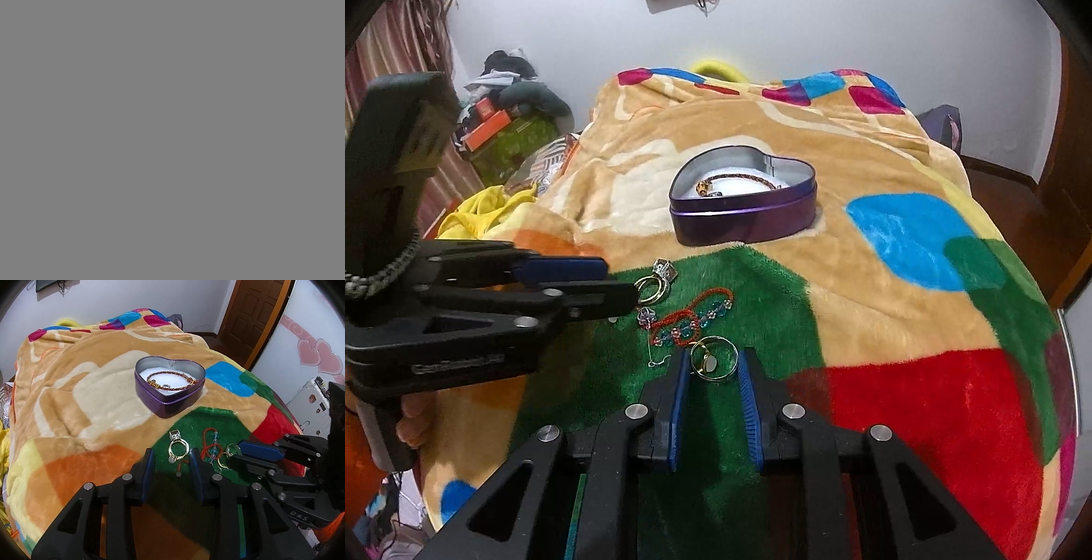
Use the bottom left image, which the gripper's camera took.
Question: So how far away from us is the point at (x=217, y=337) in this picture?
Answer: I'd say 181.0 centimeters.

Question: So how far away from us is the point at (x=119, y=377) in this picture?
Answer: I'd say 19.5 centimeters.

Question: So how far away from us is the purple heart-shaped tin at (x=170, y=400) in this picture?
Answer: I'd say 14.3 centimeters.

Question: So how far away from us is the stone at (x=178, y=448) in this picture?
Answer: I'd say 14.0 centimeters.

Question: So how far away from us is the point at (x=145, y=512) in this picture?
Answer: I'd say 8.5 centimeters.

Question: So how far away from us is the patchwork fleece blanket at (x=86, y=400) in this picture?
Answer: I'd say 15.7 centimeters.

